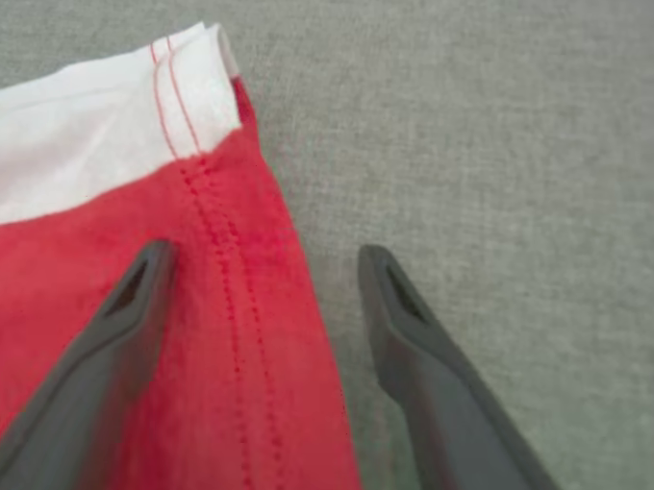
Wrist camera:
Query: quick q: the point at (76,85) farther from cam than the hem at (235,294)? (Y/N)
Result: Y
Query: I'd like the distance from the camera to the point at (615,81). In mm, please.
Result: 128mm
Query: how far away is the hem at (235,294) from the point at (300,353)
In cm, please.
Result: 1.8cm
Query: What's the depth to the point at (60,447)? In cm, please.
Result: 6.0cm
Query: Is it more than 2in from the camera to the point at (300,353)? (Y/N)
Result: Y
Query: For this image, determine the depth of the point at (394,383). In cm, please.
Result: 8.6cm
